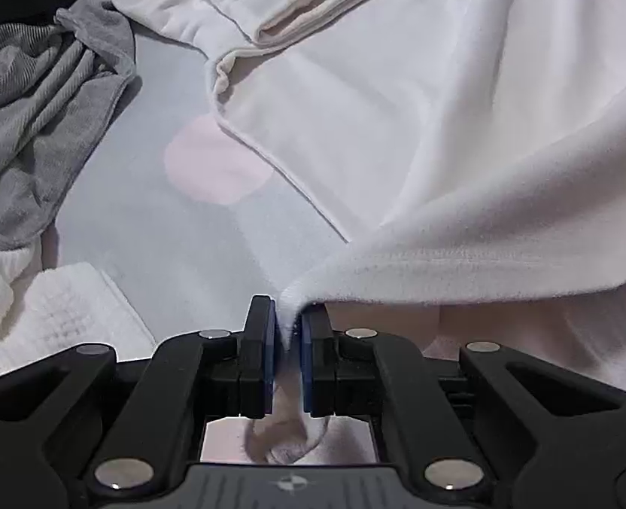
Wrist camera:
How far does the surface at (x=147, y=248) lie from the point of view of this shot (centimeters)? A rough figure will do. 31 cm
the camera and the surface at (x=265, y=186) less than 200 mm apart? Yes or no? no
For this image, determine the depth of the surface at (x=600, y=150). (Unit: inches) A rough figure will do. 8 in
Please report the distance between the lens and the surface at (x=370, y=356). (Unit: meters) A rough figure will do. 0.11 m
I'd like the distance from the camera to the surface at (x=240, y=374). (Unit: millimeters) 103 mm
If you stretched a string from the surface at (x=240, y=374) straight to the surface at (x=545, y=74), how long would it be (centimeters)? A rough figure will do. 28 cm
